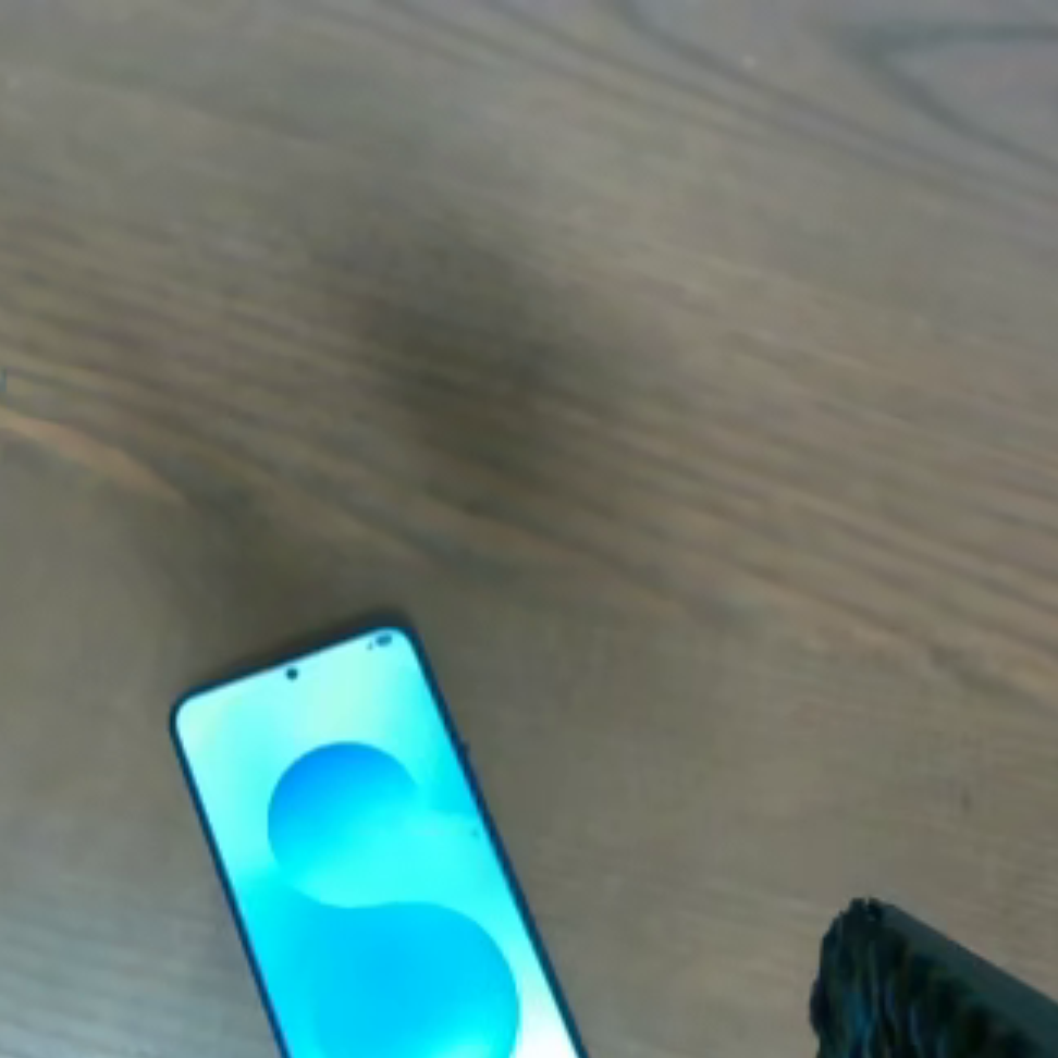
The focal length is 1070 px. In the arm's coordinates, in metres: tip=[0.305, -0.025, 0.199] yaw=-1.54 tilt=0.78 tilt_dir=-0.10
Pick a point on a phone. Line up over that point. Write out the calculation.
Phone: at (390, 942)
Where the gripper would land: (278, 945)
Error right in the image ≈ 0.030 m
Error up in the image ≈ 0.001 m
Image right, in the arm's axes = (cos(yaw), sin(yaw)) = (cos(-1.54), sin(-1.54)) = (0.031, -1.000)
Image up, in the arm's axes = (-sin(yaw), cos(yaw)) = (1.000, 0.031)
Move = error right · image right + error up · image up = 0.030 · (0.031, -1.000) + 0.001 · (1.000, 0.031) = (0.002, -0.030) m
New position = tip + move = (0.305, -0.025) + (0.002, -0.030) = (0.307, -0.055) m
Length of the move = √(0.002² + (-0.030)²) = 0.030 m
Lined up before the move (within 0.02 m)? 0.030 ≥ 0.02, so no
